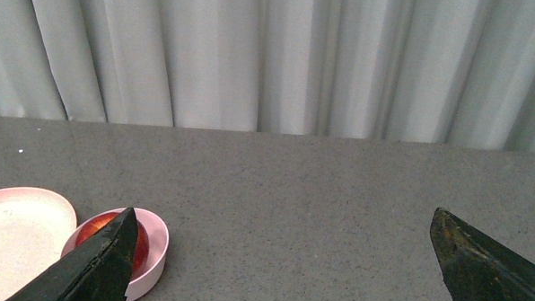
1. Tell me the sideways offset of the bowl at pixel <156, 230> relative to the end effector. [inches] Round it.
My estimate is 5 in to the left.
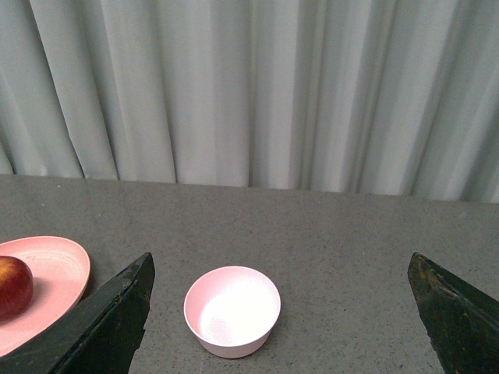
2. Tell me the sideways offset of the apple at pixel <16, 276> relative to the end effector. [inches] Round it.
My estimate is 12 in to the left.
